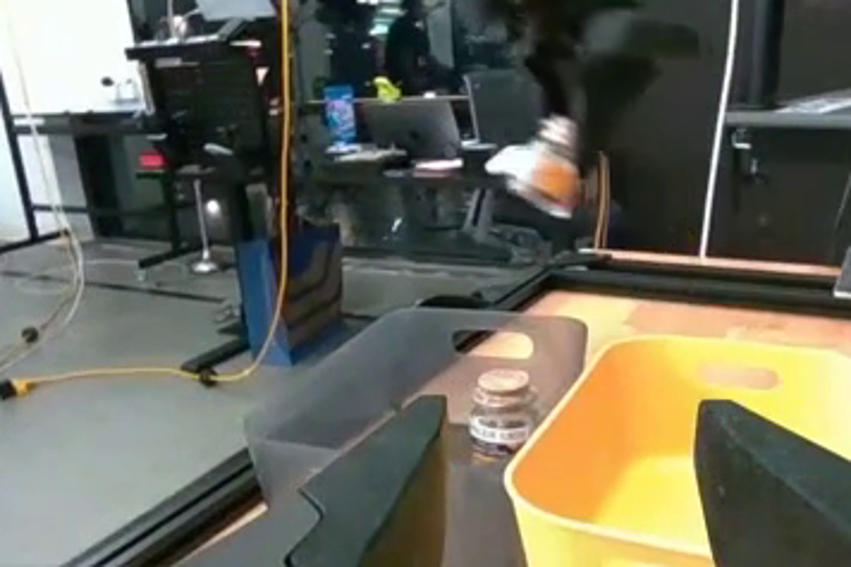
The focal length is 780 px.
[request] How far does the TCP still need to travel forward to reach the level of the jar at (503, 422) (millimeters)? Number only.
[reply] 302
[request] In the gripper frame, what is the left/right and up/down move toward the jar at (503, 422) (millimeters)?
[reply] 1 left and 162 down
